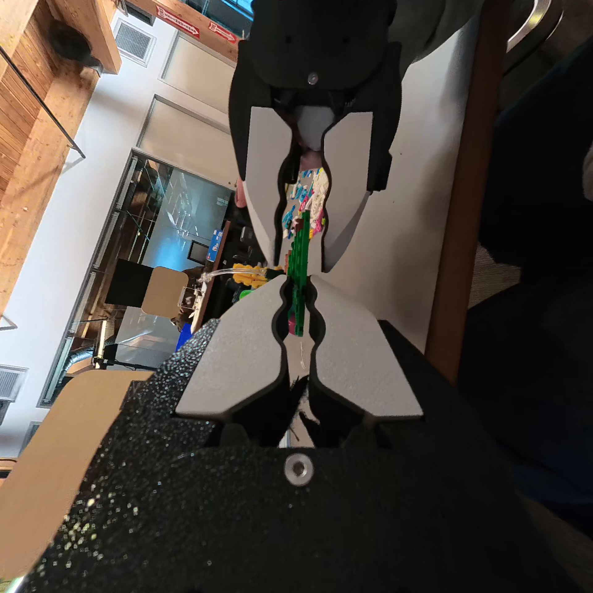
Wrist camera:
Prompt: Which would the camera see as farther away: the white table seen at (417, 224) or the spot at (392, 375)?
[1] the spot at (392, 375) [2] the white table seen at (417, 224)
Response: 2

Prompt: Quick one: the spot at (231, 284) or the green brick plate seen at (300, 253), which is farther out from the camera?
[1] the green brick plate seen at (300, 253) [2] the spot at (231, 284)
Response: 2

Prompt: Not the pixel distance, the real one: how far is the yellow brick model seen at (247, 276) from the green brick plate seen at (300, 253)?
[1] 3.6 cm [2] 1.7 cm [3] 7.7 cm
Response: 3

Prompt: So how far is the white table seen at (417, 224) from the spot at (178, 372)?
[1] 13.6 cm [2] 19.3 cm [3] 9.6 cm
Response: 2

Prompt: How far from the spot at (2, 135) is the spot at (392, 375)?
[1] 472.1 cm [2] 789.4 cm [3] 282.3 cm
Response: 1

